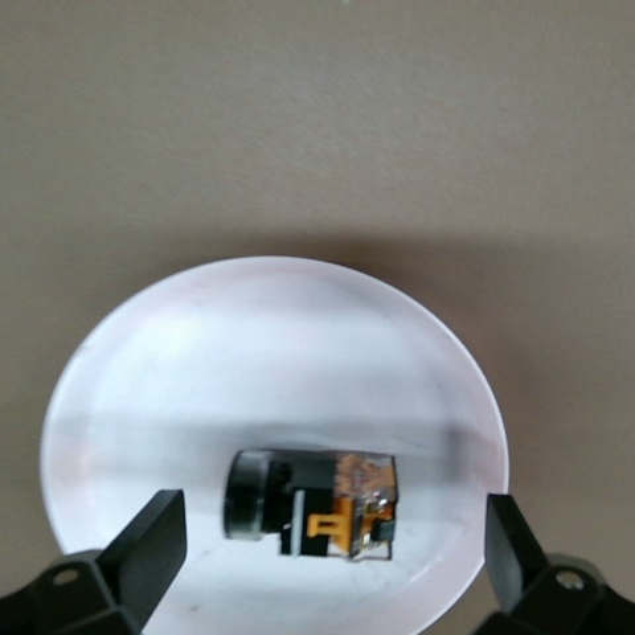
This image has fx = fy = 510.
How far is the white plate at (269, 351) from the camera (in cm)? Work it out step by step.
Real size ≈ 18.1 cm
Edges: (42, 445), (506, 445)
Size in the image = 506 − 42 = 464 px
Distance = focal length × real size / size in the image = 510 × 18.1 / 464 = 19.9 cm
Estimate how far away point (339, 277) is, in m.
0.19
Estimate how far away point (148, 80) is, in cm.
18.8
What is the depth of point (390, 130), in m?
0.19
